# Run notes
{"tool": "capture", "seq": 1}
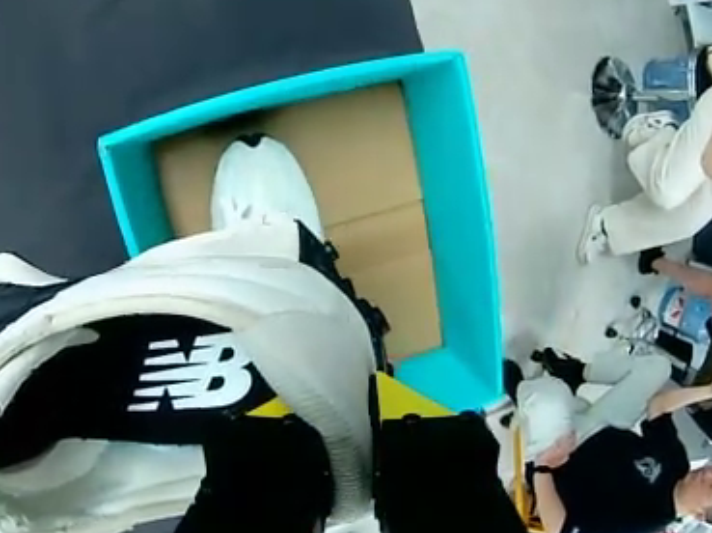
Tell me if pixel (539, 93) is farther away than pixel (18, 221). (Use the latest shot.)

yes

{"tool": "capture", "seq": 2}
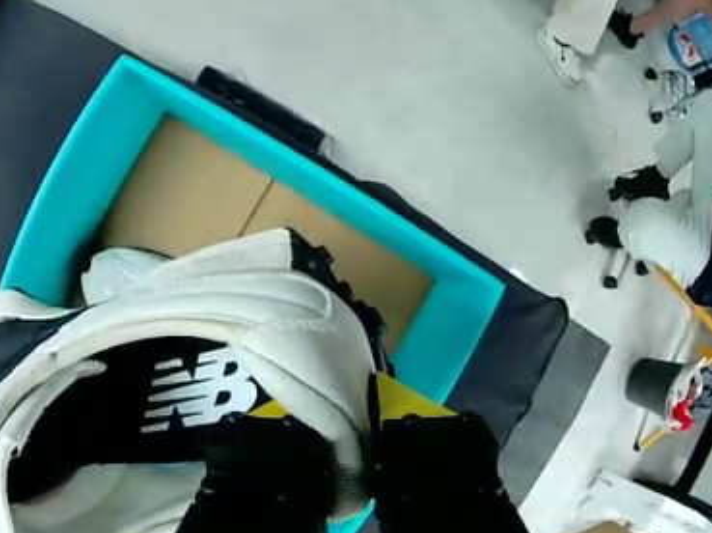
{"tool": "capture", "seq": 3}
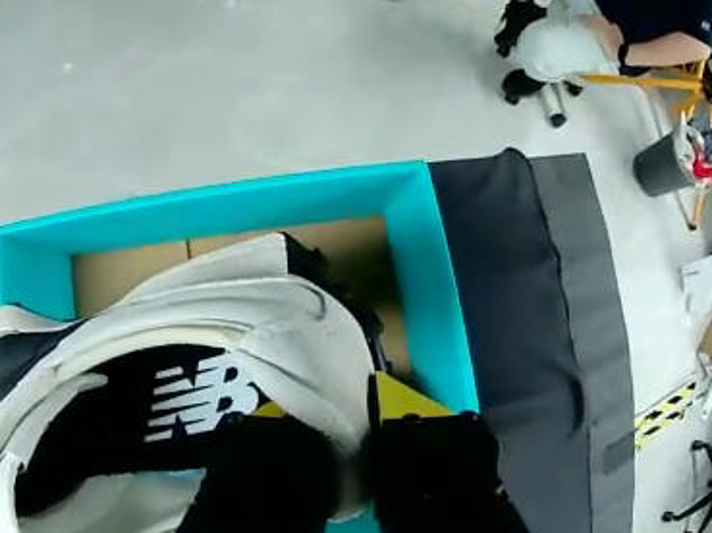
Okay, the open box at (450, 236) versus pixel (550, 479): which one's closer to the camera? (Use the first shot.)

the open box at (450, 236)

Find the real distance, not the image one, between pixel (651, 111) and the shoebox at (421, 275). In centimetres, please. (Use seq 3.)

roughly 206.0 cm

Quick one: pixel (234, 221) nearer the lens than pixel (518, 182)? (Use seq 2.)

yes

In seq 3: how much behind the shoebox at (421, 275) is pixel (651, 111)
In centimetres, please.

roughly 121.8 cm

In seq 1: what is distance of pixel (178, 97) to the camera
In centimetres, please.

roughly 36.5 cm

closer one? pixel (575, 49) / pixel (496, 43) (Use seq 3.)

pixel (575, 49)

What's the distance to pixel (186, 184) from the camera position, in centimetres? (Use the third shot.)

roughly 117.8 cm

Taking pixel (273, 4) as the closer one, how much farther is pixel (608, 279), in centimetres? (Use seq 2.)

roughly 26.9 cm

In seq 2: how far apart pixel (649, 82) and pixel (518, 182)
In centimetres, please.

roughly 110.4 cm

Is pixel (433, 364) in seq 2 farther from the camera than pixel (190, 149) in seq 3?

no

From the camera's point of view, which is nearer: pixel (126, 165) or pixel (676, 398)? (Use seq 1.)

pixel (126, 165)

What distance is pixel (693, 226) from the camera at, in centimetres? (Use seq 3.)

roughly 146.8 cm

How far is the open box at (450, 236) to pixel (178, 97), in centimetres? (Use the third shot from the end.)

roughly 32.7 cm

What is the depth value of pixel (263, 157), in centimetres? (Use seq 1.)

roughly 35.4 cm

